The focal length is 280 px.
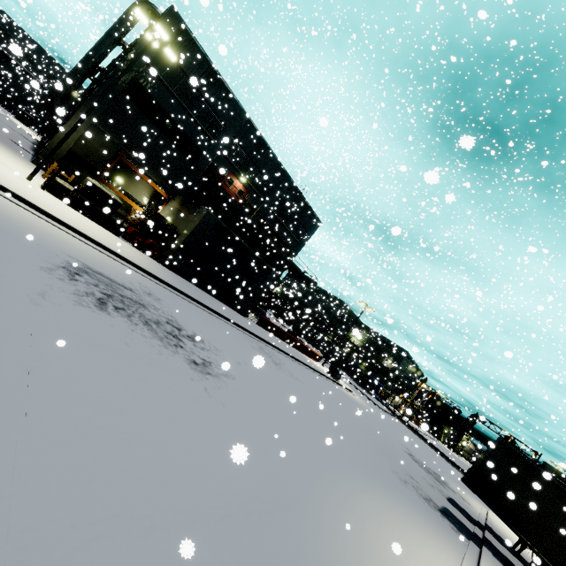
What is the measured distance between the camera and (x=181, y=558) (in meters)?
3.22

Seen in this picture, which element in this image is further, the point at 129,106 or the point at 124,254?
the point at 129,106

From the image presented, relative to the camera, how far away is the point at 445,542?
10.0 metres

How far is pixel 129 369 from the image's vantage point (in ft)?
19.3

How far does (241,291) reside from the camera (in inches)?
960

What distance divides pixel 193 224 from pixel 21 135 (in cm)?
2782

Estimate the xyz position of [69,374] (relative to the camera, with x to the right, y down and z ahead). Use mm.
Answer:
(-3437, 1473, 4555)

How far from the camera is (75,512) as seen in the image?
289cm

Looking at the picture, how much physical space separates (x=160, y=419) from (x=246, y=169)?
27584 millimetres

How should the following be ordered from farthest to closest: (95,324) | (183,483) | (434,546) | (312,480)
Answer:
(434,546) > (312,480) > (95,324) > (183,483)

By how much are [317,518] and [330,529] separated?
1.15ft

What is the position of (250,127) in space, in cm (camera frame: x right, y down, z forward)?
(-311, -1496, 2728)

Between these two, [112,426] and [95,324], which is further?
[95,324]

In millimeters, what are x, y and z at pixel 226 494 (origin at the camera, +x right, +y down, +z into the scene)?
(-915, 3450, 4609)

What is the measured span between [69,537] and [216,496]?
221 cm

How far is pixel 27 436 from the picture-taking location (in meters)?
3.24

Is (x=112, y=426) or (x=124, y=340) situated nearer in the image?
(x=112, y=426)

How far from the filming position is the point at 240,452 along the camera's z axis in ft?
8.38

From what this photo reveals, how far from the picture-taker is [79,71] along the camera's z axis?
22500 millimetres

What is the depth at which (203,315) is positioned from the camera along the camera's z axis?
51.3 ft

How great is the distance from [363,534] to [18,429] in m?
7.20

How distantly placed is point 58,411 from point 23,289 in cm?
341

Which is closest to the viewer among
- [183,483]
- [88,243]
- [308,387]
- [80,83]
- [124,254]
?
[183,483]
